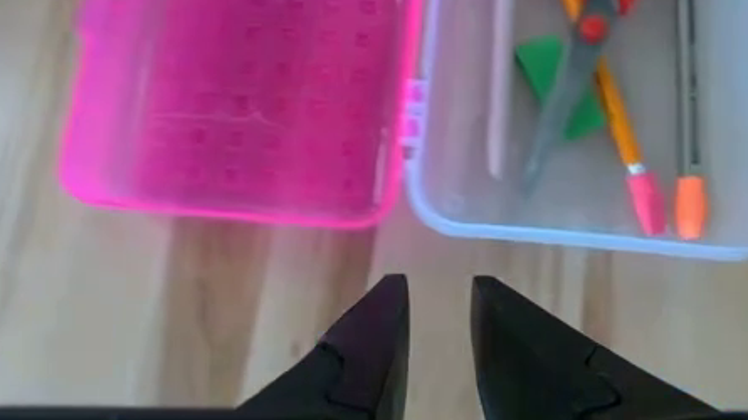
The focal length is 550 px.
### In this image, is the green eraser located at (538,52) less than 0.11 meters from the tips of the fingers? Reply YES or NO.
NO.

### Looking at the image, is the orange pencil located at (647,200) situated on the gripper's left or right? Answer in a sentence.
With respect to the fingers, the orange pencil located at (647,200) is located on the right.

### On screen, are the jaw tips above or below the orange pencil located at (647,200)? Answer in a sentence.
The jaw tips appear below the orange pencil located at (647,200) in the frame.

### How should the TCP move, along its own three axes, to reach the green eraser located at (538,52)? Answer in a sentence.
The fingertips will meet the green eraser located at (538,52) after a gripper-frame move of 5.1 centimeters right, 3.8 centimeters up and 15.2 centimeters forward.

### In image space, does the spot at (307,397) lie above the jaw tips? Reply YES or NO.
NO.

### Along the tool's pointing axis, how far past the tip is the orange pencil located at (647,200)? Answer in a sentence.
The gripper's remaining advance to be level with the orange pencil located at (647,200) is 11.4 centimeters.

